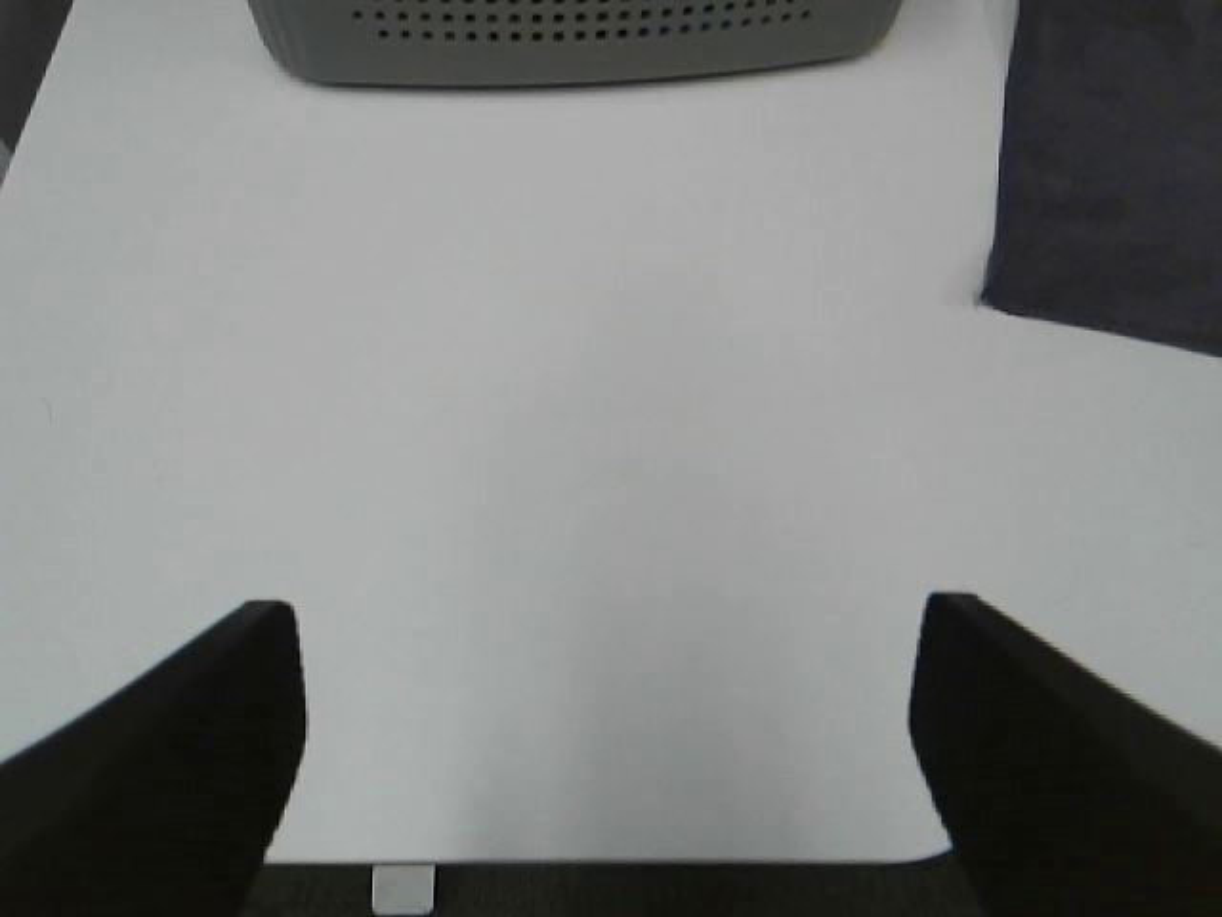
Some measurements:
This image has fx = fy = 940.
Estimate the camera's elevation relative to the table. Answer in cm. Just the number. 34.9
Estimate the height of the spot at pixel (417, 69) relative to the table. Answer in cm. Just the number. 2.0
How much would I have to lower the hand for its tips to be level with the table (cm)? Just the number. 22.8
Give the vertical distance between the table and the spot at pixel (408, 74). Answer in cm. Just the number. 1.6
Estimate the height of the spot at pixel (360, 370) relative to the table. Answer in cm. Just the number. 0.0
